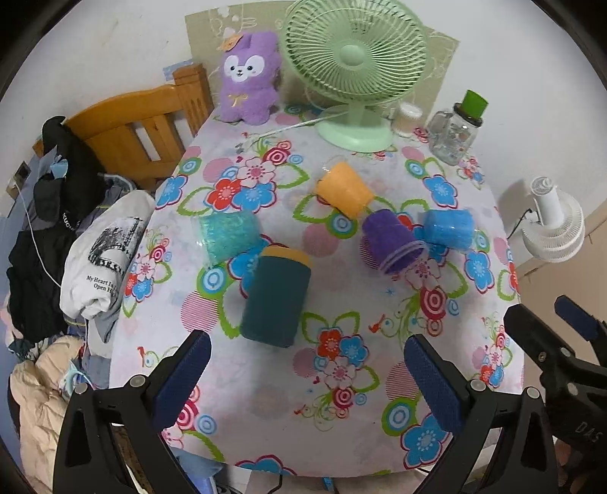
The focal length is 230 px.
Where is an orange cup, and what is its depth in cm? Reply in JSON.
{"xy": [340, 187], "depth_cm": 31.0}
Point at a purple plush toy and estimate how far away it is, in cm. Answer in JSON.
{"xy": [249, 67], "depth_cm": 33.1}
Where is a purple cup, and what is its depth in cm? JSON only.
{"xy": [395, 249], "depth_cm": 26.4}
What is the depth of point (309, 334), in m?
0.286
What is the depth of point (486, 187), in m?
0.421
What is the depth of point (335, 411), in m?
0.248
